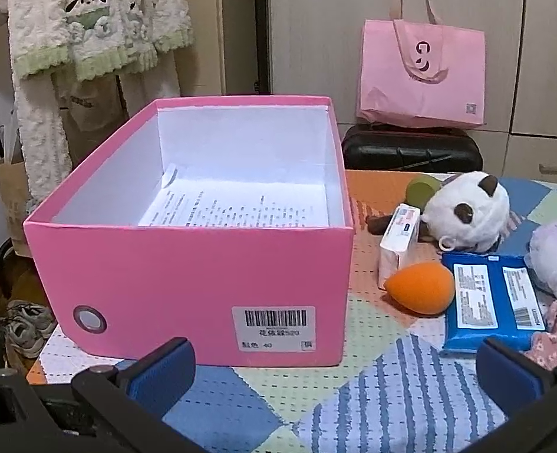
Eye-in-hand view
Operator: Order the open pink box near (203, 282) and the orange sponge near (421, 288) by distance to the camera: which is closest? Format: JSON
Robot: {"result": "open pink box"}
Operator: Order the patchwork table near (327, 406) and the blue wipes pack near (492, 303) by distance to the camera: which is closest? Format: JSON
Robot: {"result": "patchwork table"}
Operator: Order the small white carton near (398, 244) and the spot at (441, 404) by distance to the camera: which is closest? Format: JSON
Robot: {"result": "spot at (441, 404)"}
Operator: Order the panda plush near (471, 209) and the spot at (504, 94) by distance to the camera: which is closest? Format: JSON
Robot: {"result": "panda plush near (471, 209)"}
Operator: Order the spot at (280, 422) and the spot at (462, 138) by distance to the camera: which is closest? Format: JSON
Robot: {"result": "spot at (280, 422)"}
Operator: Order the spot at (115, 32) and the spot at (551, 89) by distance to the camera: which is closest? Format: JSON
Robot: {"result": "spot at (115, 32)"}
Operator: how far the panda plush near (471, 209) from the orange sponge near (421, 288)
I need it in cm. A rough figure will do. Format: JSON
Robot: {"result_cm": 10}
